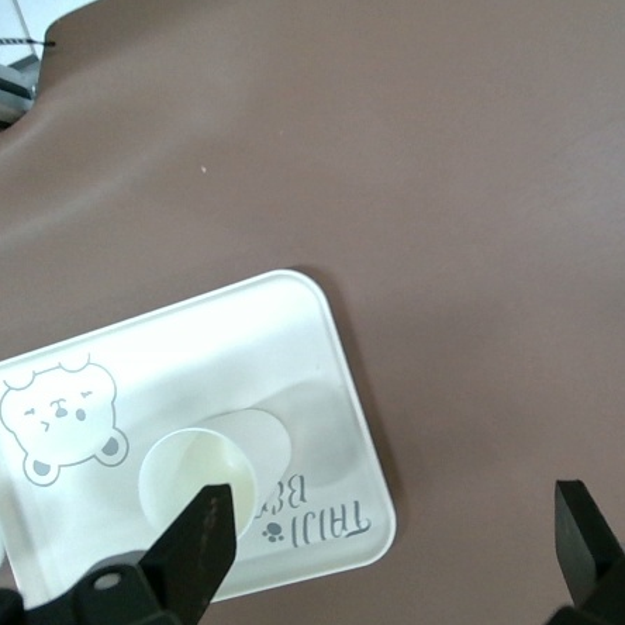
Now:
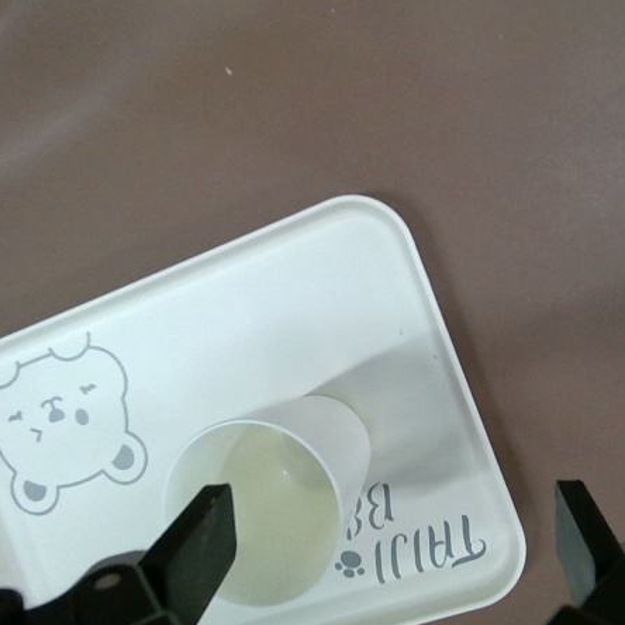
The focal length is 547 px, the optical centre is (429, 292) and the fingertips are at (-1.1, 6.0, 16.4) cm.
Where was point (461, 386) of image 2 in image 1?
[356, 410]
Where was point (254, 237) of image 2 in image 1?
[213, 294]
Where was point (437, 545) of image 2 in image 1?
[336, 521]
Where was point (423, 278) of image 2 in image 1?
[333, 332]
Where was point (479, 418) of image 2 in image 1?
[368, 433]
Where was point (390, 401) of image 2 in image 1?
[307, 415]
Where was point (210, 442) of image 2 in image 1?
[173, 442]
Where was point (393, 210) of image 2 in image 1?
[314, 283]
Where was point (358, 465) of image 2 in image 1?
[278, 461]
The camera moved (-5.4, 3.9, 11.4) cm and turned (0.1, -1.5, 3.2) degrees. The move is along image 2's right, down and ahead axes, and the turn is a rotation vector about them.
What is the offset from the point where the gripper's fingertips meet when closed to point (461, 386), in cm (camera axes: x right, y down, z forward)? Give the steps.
Match in image 1: (356, 410)
Lens distortion: small
Corrected for the turn = (356, 410) rotated by (-0.1, 1.5, -3.2) degrees = (377, 414)
Disparity in x = 377 - 461 = -84 px
Pixels from centre = 377 - 429 = -52 px
Depth = (focal length * move right - pixels from centre * move ahead) / disparity = (547 * (-5.4) - (-52) * 11.4) / (-84) = (-2953.8 - (-592.8)) / (-84) = -2361 / (-84) = 28.1 cm
Right of the camera = (x - centre x) * depth / focal length = (461 - 429) * 28.1 / 547 = 1.6 cm
Down from the camera = (y - centre y) * depth / focal length = (386 - 292) * 28.1 / 547 = 4.8 cm
From the fingertips = (right, down, depth) - fingertips = (1.6, 4.8, 28.1) - (-1.1, 6.0, 16.4) = (2.7, -1.2, 11.7) cm
Is that point where the fingertips would close? no
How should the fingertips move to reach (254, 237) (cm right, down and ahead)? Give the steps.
Match in image 1: (213, 294)
Lens distortion: small
Corrected for the turn = (213, 294) rotated by (-0.1, 1.5, -3.2) degrees = (230, 306)
Disparity in y = 306 - 237 = 69 px
Pixels from centre = 306 - 292 = 14 px
Depth = (focal length * move down - pixels from centre * move ahead) / disparity = (547 * 3.9 - 14 * 11.4) / 69 = (2133.3 - 159.6) / 69 = 1973.7 / 69 = 28.6 cm
Right of the camera = (x - centre x) * depth / focal length = (254 - 429) * 28.6 / 547 = -9.1 cm
Down from the camera = (y - centre y) * depth / focal length = (237 - 292) * 28.6 / 547 = -2.9 cm
From the fingertips = (right, down, depth) - fingertips = (-9.1, -2.9, 28.6) - (-1.1, 6.0, 16.4) = (-8.0, -8.9, 12.2) cm
Is that point where the fingertips would close? no
